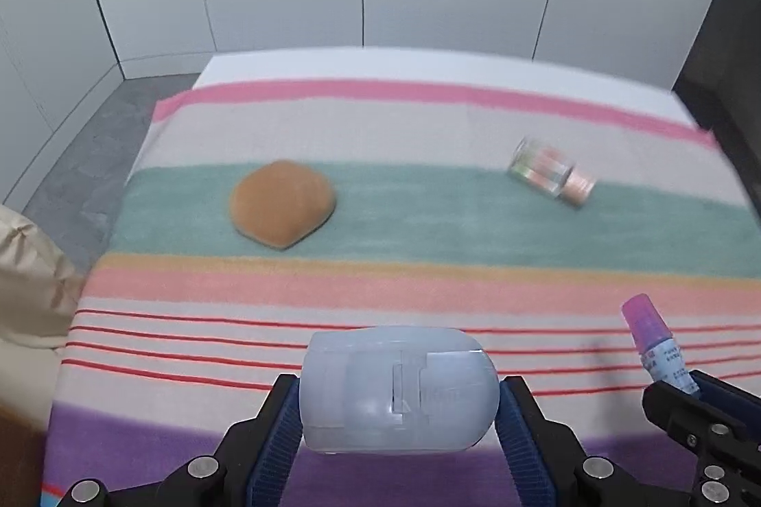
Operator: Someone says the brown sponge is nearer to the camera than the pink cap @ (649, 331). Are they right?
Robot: no
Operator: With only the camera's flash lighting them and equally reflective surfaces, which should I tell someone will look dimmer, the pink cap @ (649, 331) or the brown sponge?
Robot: the brown sponge
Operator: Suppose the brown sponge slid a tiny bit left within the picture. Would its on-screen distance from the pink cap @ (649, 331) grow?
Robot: yes
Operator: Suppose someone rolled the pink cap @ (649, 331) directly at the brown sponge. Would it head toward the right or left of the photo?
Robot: left
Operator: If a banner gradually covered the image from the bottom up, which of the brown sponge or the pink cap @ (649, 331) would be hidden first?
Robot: the pink cap
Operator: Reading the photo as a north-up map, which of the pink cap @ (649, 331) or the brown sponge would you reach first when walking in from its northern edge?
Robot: the brown sponge
